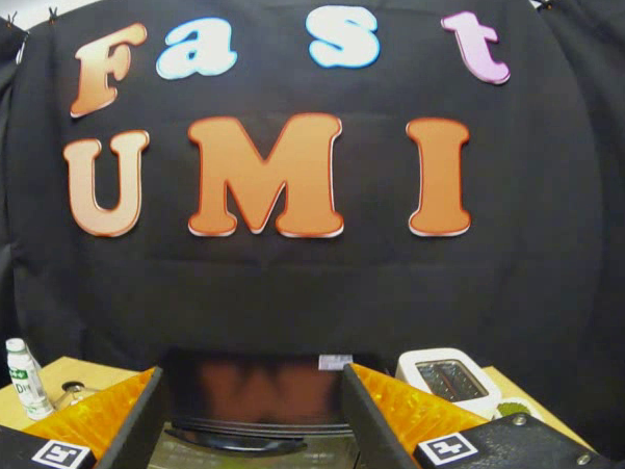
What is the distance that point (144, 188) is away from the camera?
72.7 centimetres

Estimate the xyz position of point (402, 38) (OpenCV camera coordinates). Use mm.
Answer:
(260, -571, 724)

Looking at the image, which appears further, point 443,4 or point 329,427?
point 443,4

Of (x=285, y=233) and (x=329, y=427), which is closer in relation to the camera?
(x=329, y=427)

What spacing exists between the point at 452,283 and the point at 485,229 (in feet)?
0.518

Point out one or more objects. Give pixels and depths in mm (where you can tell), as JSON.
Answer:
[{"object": "green label", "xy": [24, 375], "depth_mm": 338}, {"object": "dark curved handle", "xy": [244, 442]}, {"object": "white pop-up toaster", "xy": [450, 381], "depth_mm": 404}]

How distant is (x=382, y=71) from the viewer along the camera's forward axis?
720 mm

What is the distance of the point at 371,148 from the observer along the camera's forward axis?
0.713 metres

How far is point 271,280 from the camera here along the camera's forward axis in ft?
2.354

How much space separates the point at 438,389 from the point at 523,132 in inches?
28.46

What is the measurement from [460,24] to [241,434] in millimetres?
1130

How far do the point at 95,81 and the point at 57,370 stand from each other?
0.915 m

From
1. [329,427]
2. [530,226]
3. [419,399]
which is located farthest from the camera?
[530,226]

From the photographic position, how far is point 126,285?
2.410ft

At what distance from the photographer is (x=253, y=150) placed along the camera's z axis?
28.15 inches

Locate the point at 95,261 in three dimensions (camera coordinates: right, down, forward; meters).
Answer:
(-0.550, 0.082, 0.740)

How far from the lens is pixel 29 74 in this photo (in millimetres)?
745

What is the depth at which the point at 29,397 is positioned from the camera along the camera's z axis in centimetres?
33.4
